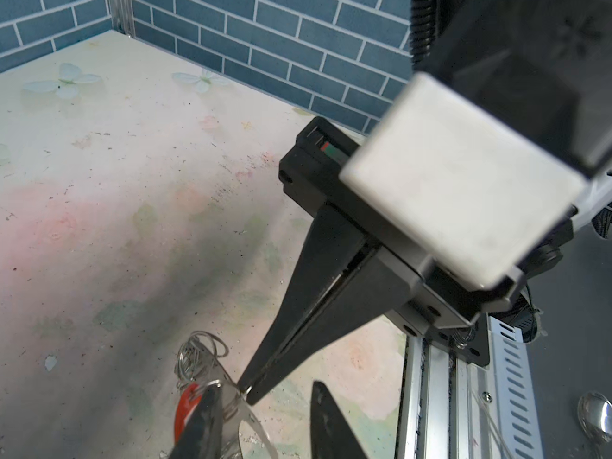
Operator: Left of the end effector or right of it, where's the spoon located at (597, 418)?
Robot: Right
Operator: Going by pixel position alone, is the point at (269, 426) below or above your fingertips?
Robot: Below
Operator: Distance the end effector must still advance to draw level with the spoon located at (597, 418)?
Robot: About 5.2 inches
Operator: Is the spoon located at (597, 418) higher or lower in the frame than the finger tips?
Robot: Lower
